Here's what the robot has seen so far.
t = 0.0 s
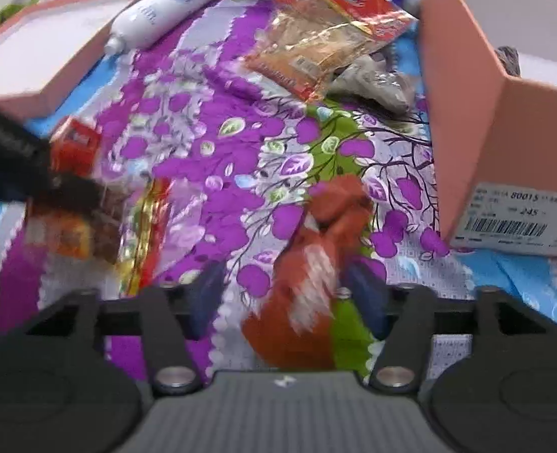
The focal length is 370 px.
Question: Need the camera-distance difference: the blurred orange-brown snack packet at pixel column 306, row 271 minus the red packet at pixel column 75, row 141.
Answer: That's about -5.5 centimeters.

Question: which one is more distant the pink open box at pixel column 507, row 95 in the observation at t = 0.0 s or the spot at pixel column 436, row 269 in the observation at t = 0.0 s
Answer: The spot at pixel column 436, row 269 in the observation at t = 0.0 s, I'd say.

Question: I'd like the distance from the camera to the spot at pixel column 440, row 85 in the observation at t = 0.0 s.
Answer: Its depth is about 25.3 centimeters.

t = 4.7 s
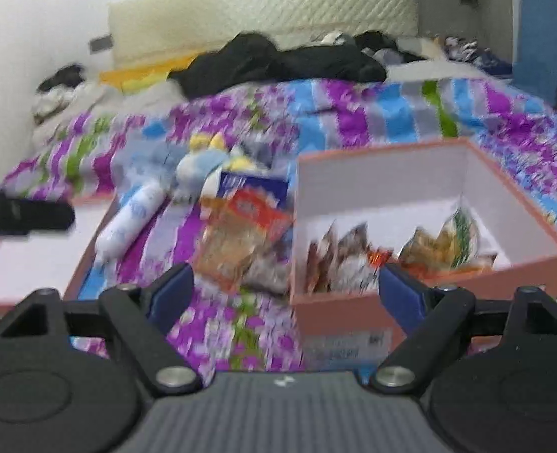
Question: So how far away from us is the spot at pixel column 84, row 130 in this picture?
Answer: Maybe 101.7 centimeters.

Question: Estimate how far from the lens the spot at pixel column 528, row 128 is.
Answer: Around 75.7 centimeters.

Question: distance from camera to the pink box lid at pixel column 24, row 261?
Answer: Depth: 64.6 centimeters.

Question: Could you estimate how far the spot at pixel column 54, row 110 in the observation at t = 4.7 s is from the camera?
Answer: Close to 173.7 centimeters.

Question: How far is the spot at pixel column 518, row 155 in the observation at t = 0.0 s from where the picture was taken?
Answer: About 14.8 centimeters.

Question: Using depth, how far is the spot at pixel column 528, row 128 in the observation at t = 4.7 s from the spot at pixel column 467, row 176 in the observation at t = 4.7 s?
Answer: I get 35.3 centimeters.

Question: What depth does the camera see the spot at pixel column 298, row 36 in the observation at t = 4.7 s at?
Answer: Approximately 188.4 centimeters.

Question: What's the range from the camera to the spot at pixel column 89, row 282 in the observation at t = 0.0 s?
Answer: Roughly 20.7 centimeters.

